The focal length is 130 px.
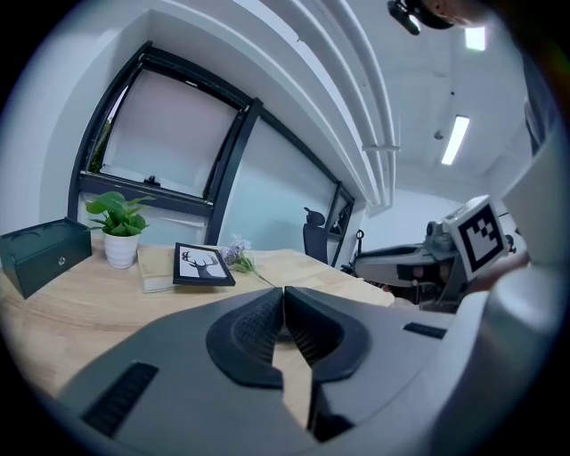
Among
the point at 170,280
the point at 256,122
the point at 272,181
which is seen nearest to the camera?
the point at 170,280

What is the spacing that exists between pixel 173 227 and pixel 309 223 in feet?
3.515

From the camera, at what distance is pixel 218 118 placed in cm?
75.7

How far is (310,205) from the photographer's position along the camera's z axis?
69.29 inches

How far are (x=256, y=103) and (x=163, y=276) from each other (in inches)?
45.26

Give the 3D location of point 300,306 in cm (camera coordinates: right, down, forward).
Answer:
(1.1, 5.8, 8.7)

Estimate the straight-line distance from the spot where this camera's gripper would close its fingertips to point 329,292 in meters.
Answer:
0.484

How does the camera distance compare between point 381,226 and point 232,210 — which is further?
point 381,226

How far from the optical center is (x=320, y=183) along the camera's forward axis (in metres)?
1.808

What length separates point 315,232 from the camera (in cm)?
129.2

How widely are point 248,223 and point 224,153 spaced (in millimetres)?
592

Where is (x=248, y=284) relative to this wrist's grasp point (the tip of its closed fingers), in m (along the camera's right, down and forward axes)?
(-0.127, 0.141, 0.300)

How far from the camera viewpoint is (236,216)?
1.052 metres

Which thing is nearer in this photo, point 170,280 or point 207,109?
point 170,280

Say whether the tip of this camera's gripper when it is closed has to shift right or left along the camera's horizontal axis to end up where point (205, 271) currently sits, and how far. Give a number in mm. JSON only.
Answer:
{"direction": "left", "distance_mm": 216}

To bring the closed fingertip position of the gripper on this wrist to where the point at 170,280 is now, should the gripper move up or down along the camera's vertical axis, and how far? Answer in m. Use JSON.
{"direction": "down", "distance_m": 0.080}

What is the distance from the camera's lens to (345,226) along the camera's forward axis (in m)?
2.830

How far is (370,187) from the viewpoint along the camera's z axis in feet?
7.533

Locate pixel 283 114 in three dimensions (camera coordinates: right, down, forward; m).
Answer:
(-0.007, -0.933, 0.940)

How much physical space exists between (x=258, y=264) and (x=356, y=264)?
495mm

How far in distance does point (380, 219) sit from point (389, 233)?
42.5cm

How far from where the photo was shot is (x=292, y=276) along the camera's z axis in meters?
0.574

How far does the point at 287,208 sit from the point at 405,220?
10.426 feet

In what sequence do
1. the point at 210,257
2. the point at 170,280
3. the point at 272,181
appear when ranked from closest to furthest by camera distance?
1. the point at 170,280
2. the point at 210,257
3. the point at 272,181

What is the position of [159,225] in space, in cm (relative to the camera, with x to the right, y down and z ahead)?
(-75.0, 0.3, 63.8)

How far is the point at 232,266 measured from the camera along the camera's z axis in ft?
1.519

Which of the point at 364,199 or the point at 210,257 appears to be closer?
the point at 210,257
